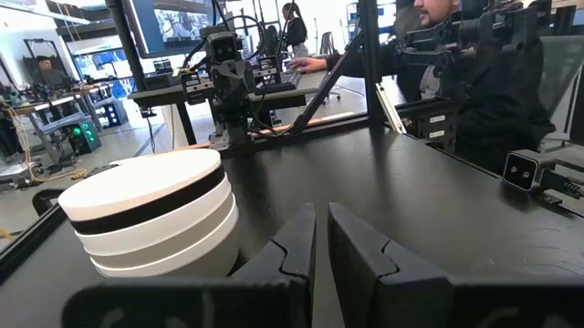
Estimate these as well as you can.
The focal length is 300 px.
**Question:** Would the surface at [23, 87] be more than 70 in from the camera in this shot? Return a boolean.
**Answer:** True

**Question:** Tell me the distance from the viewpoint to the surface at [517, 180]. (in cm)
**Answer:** About 39.2 cm from the camera.

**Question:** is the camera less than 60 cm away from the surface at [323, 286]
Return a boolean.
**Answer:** True

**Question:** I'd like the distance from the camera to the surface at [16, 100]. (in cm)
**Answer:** 370.9 cm.

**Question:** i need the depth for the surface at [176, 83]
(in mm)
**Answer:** The surface at [176, 83] sits about 1263 mm away.

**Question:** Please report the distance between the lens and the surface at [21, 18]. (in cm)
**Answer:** Roughly 400.7 cm.

